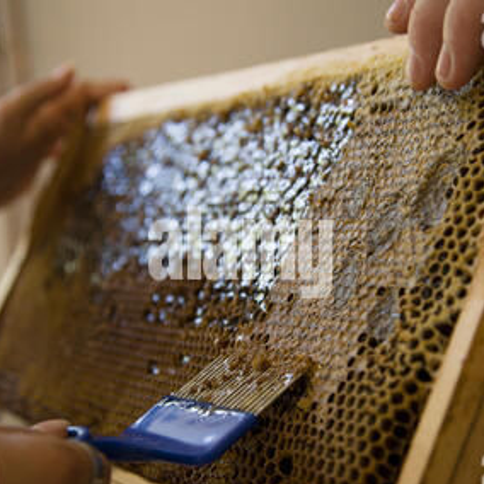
- Depth reading at the blue plastic handle near (174, 433) in inches? Digits only.
= 14.8
